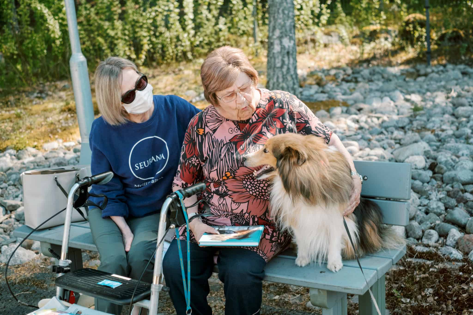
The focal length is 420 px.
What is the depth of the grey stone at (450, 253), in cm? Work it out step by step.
Edge pixels: (440, 248), (462, 258)
Real span ~ 18.4 cm
Span in the image = sqrt((462 - 440)**2 + (258 - 248)**2) = 24 px
Distance from the camera = focal length * real span / span in the image = 420 * 18.4 / 24 = 322.0 cm
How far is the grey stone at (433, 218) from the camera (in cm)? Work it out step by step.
Edge pixels: (425, 215), (440, 221)
Real span ~ 13.6 cm
Span in the image = sqrt((440 - 425)**2 + (221 - 215)**2) = 16 px
Distance from the camera = focal length * real span / span in the image = 420 * 13.6 / 16 = 357.0 cm
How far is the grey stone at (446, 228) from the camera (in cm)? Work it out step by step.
Edge pixels: (434, 229), (457, 229)
Real span ~ 18.9 cm
Span in the image = 457 - 434 = 23 px
Distance from the camera = focal length * real span / span in the image = 420 * 18.9 / 23 = 345.1 cm
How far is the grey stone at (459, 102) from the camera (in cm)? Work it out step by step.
Edge pixels: (451, 102), (467, 100)
Real span ~ 23.9 cm
Span in the image = sqrt((467 - 451)**2 + (102 - 100)**2) = 16 px
Distance from the camera = focal length * real span / span in the image = 420 * 23.9 / 16 = 627.4 cm
